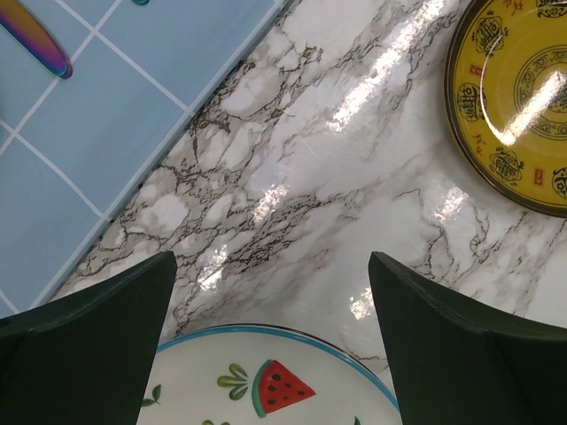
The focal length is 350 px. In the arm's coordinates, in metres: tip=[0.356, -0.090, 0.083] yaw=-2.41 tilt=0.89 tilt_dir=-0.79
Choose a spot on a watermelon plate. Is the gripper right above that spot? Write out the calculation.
Watermelon plate: at (275, 382)
Spot straight below the gripper: (281, 248)
Offset right in the image ~ -0.003 m
Offset up in the image ~ -0.077 m
Image right, in the arm's axes = (cos(yaw), sin(yaw)) = (cos(-2.41), sin(-2.41)) = (-0.744, -0.668)
Image up, in the arm's axes = (-sin(yaw), cos(yaw)) = (0.668, -0.744)
Move = offset right * image right + offset up * image up = -0.003 * (-0.744, -0.668) + (-0.077) * (0.668, -0.744) = (-0.049, 0.059) m
Target = tip + move = (0.356, -0.090) + (-0.049, 0.059) = (0.307, -0.031) m
Length of the move = sqrt((-0.049)**2 + 0.059**2) = 0.077 m
Lined up (within 0.02 m)? 0.077 >= 0.02, so no
